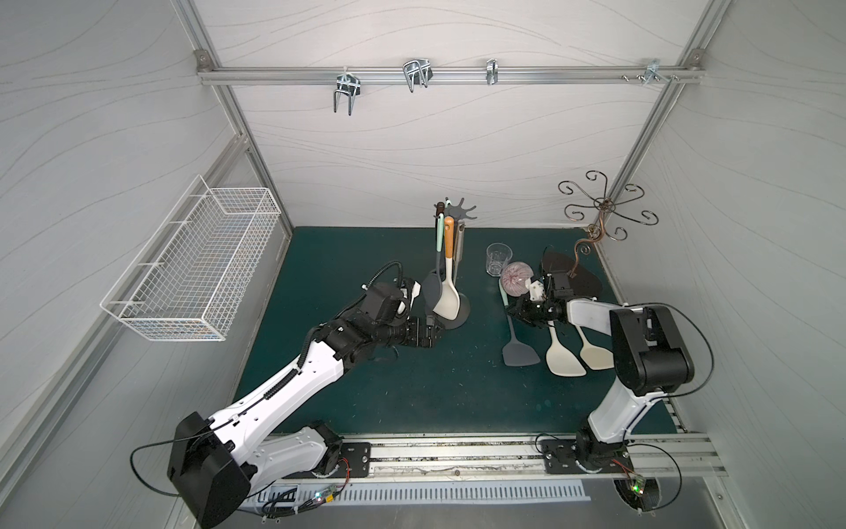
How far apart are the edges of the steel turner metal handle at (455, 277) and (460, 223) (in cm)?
17.5
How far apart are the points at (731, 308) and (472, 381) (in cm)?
62.0
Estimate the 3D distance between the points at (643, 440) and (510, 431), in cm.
32.5
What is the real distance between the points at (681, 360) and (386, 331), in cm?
49.2
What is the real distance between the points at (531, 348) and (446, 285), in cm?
30.7
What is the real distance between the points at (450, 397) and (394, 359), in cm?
27.4
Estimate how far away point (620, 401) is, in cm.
56.9
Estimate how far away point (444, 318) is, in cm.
91.3
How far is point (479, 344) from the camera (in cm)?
93.4
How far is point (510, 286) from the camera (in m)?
1.065
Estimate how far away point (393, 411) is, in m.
0.822
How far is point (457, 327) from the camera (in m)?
0.973
